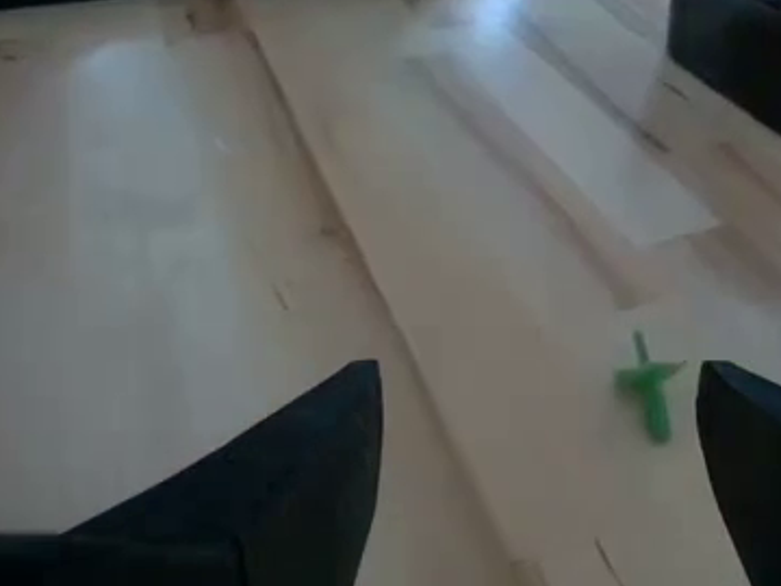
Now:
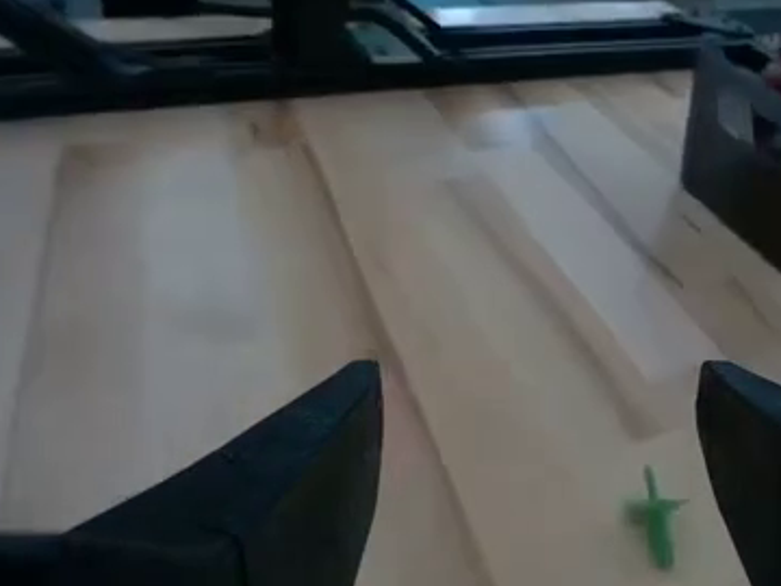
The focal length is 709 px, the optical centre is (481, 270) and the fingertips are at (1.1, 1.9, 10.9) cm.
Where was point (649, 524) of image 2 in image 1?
[643, 393]
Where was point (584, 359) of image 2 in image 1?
[565, 230]
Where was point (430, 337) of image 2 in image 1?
[391, 217]
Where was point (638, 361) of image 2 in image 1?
[626, 231]
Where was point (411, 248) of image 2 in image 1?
[368, 128]
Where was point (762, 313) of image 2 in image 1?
[761, 177]
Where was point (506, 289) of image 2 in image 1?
[476, 165]
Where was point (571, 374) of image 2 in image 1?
[551, 246]
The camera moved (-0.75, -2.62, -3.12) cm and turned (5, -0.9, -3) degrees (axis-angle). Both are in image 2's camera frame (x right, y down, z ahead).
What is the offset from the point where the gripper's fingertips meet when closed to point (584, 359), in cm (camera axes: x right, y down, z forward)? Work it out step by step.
Match in image 1: (565, 230)
Lens distortion: small
Corrected for the turn = (565, 230) rotated by (-5, 0.9, 3) degrees = (577, 297)
Shift in y = 297 - 359 = -62 px
Pixels from centre = 297 - 270 = 27 px
Depth = (focal length × move down - pixels from centre × move ahead) / shift = (709 × (-2.62) - 27 × (-3.12)) / (-62) = (-1857.58 - (-84.24)) / (-62) = -1773.34 / (-62) = 28.6 cm
Right of the camera = (x - centre x) × depth / focal length = (584 - 481) × 28.6 / 709 = 4.2 cm
Down from the camera = (y - centre y) × depth / focal length = (359 - 270) × 28.6 / 709 = 3.6 cm
From the fingertips = (right, down, depth) - fingertips = (4.2, 3.6, 28.6) - (1.1, 1.9, 10.9) = (3.1, 1.7, 17.7) cm
Between the fingers? no
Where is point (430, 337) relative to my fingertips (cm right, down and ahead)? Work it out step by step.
Match in image 1: (391, 217)
Lens distortion: small
Corrected for the turn = (391, 217) rotated by (-5, 0.9, 3) degrees = (404, 275)
Shift in y = 275 - 337 = -62 px
Pixels from centre = 275 - 270 = 5 px
Depth = (focal length × move down - pixels from centre × move ahead) / shift = (709 × (-2.62) - 5 × (-3.12)) / (-62) = (-1857.58 - (-15.6)) / (-62) = -1841.98 / (-62) = 29.7 cm
Right of the camera = (x - centre x) × depth / focal length = (430 - 481) × 29.7 / 709 = -2.1 cm
Down from the camera = (y - centre y) × depth / focal length = (337 - 270) × 29.7 / 709 = 2.8 cm
From the fingertips = (right, down, depth) - fingertips = (-2.1, 2.8, 29.7) - (1.1, 1.9, 10.9) = (-3.2, 0.9, 18.8) cm
Between the fingers? no
